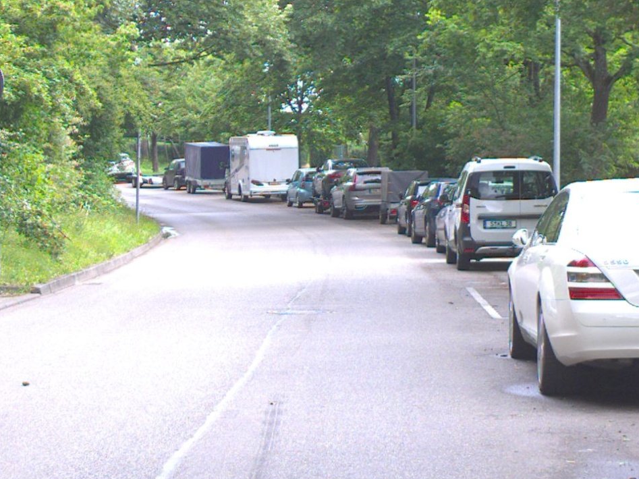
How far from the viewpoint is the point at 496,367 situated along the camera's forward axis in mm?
18521

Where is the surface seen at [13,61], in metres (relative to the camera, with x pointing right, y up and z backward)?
(-4.35, 2.51, -32.76)

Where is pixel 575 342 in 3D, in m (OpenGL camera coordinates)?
(1.73, -0.69, -15.66)

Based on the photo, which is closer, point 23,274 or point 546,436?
point 546,436

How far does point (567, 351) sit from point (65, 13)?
75.0ft

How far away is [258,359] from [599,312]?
15.6ft

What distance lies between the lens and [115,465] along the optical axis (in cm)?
1228

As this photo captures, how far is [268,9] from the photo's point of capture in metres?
68.3

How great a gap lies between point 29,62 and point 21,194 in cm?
285

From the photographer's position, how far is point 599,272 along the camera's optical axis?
15222mm

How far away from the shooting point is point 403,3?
68132 mm

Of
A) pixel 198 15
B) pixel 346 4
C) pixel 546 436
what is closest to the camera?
pixel 546 436

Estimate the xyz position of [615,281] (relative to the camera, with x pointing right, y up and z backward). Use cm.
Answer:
(194, -27, -1520)

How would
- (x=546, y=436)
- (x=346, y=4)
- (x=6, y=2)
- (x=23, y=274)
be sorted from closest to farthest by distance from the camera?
(x=546, y=436), (x=23, y=274), (x=6, y=2), (x=346, y=4)

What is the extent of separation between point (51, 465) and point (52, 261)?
20.7m

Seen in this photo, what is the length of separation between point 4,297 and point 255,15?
37.4 metres

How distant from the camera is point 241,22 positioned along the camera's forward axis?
2559 inches

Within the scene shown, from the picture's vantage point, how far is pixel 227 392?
53.6 feet

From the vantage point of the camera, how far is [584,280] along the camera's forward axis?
15.4 metres

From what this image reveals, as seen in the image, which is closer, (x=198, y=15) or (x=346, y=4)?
(x=198, y=15)

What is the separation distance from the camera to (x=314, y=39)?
76565mm

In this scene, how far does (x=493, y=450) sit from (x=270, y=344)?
797 cm
